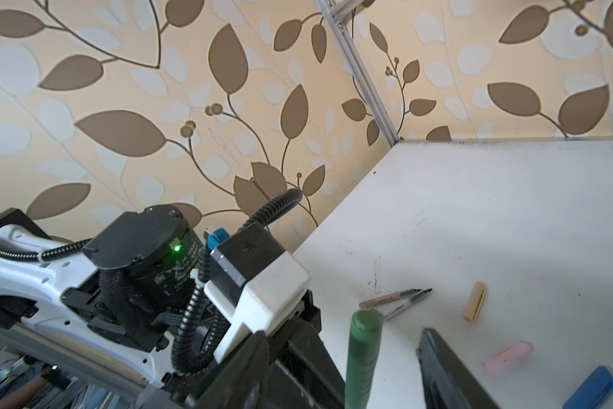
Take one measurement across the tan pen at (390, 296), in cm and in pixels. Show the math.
Physical size ≈ 12.0 cm
Opposite edges: (359, 305), (421, 289)
Apparent size = √((421 - 359)² + (305 - 289)²) = 64 px
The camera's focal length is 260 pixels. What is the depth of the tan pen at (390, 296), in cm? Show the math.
Depth = focal length · physical size / apparent size = 260 · 12.0 / 64 = 48.8 cm
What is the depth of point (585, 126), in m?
0.49
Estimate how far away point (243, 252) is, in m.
0.13
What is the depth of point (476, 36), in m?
0.53
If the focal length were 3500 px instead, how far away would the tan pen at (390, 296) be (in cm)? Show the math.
Depth = focal length · physical size / apparent size = 3500 · 12.0 / 64 = 656.2 cm
